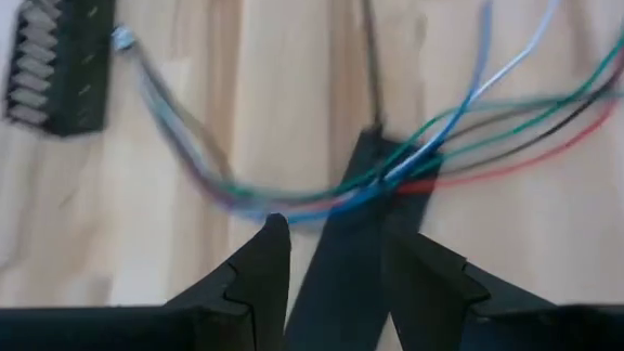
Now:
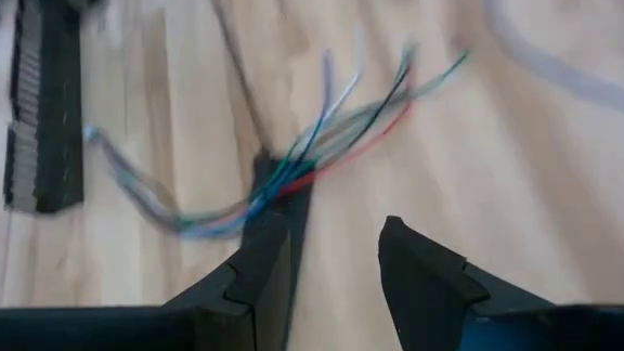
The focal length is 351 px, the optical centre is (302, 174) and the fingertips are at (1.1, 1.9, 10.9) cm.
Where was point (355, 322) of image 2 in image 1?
out of view
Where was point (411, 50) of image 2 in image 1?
out of view
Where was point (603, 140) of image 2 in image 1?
out of view
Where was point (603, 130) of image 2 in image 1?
out of view
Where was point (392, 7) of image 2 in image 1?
out of view
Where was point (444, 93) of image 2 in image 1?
out of view
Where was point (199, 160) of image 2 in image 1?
[272, 116]
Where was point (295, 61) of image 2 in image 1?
[431, 3]
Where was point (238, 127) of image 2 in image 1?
[336, 82]
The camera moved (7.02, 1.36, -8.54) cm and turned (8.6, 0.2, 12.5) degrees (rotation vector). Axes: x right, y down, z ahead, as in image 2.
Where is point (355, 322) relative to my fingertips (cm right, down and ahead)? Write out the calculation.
Match in image 1: out of view, so can't triangulate
Depth by eye: about 24.0 cm
Right of the camera = (x - centre x) * depth / focal length = (355 - 302) * 24.0 / 351 = 3.6 cm
Down from the camera = (y - centre y) * depth / focal length = (322 - 174) * 24.0 / 351 = 10.1 cm
Offset = (right, down, depth) - fingertips = (3.6, 10.1, 24.0) - (1.1, 1.9, 10.9) = (2.5, 8.2, 13.1) cm
Is that point where the fingertips would close? no
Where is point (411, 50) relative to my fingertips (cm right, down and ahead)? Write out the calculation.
Match in image 1: out of view, so can't triangulate
Depth by eye: about 28.6 cm
Right of the camera = (x - centre x) * depth / focal length = (411 - 302) * 28.6 / 351 = 8.9 cm
Down from the camera = (y - centre y) * depth / focal length = (50 - 174) * 28.6 / 351 = -10.1 cm
Offset = (right, down, depth) - fingertips = (8.9, -10.1, 28.6) - (1.1, 1.9, 10.9) = (7.8, -12.0, 17.7) cm
Is that point where the fingertips would close? no
